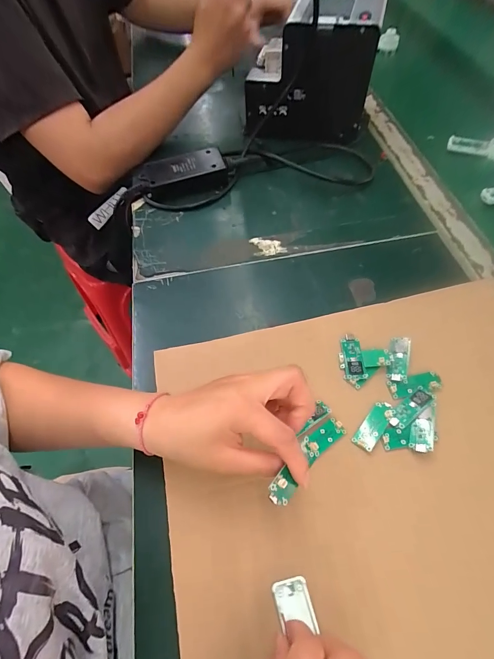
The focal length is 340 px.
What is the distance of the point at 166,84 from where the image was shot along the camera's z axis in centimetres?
51.6

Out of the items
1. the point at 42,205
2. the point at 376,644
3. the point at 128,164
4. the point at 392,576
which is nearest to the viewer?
the point at 376,644

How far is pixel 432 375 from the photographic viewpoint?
328 millimetres

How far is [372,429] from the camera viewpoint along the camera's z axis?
30.4 centimetres

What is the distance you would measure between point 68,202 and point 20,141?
0.474 ft

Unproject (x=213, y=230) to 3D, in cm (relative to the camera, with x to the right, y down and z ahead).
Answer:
(-4.6, -13.1, 46.8)

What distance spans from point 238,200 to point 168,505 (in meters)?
0.419

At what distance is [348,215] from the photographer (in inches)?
18.66

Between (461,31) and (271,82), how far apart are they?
2.494ft

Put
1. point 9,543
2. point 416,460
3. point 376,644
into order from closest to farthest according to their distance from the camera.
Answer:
point 9,543 → point 376,644 → point 416,460

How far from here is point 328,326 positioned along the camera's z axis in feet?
1.228

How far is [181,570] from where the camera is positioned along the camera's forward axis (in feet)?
0.825

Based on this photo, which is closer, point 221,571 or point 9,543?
point 9,543

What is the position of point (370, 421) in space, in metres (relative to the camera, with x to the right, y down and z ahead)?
(0.115, 0.088, 0.310)

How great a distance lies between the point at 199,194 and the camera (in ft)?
1.664

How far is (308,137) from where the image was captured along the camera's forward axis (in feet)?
1.850

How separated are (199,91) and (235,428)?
21.64 inches

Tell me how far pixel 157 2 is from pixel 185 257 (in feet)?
1.932

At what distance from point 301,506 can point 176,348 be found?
20.2 centimetres

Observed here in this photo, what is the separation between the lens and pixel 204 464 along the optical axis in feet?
0.744

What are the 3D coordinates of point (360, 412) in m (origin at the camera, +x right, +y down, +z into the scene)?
(0.108, 0.081, 0.318)

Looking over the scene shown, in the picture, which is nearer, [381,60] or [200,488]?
[200,488]
